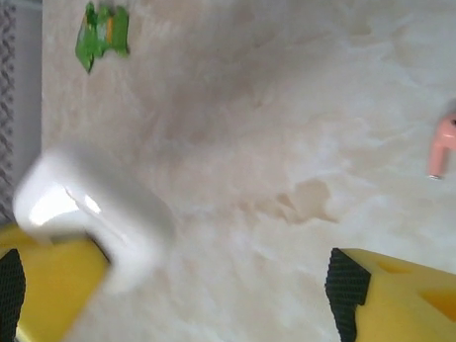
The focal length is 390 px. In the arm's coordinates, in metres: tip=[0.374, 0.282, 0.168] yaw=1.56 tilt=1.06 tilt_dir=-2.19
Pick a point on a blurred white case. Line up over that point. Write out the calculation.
Blurred white case: at (93, 212)
Going straight down, the gripper lands at: (451, 209)
Gap right in the image ~ -0.048 m
Gap up in the image ~ 0.007 m
Image right, in the arm's axes = (cos(yaw), sin(yaw)) = (cos(1.56), sin(1.56)) = (0.011, 1.000)
Image up, in the arm's axes = (-sin(yaw), cos(yaw)) = (-1.000, 0.011)
Move = gap right * image right + gap up * image up = -0.048 * (0.011, 1.000) + 0.007 * (-1.000, 0.011) = (-0.008, -0.048) m
Goal = tip + move = (0.374, 0.282) + (-0.008, -0.048) = (0.366, 0.234) m
Length of the move = sqrt((-0.008)**2 + (-0.048)**2) = 0.049 m
Lined up before moving (within 0.02 m)? 0.049 >= 0.02, so no
